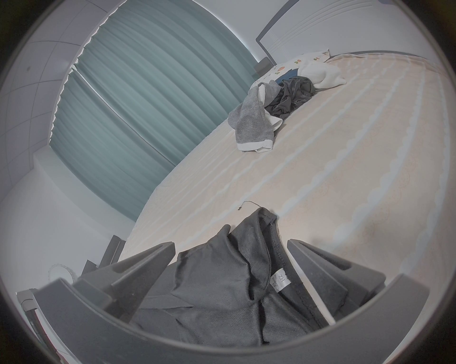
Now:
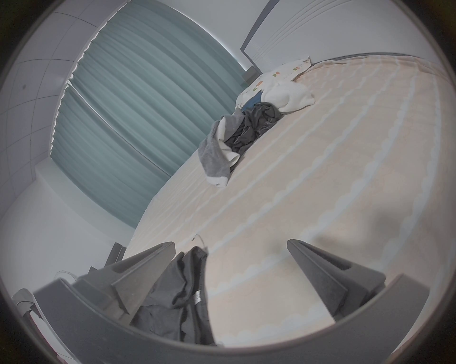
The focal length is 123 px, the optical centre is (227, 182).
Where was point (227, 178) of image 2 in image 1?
[272, 141]
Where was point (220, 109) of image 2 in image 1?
[232, 99]
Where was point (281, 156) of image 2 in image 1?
[334, 116]
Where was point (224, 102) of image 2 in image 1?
[235, 91]
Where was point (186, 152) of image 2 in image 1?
[193, 142]
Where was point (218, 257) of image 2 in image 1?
[299, 215]
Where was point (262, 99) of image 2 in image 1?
[299, 74]
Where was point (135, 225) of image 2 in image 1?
[135, 217]
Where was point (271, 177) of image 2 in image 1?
[333, 131]
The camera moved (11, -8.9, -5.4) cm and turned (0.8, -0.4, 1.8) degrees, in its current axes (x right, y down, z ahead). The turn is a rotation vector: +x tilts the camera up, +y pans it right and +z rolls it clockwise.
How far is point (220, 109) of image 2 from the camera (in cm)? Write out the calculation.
In image 1: (232, 99)
Lens distortion: too large to triangulate
Depth ≈ 137.8 cm
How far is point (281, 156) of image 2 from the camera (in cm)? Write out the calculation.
In image 1: (334, 116)
Lens distortion: too large to triangulate
Depth ≈ 24.6 cm
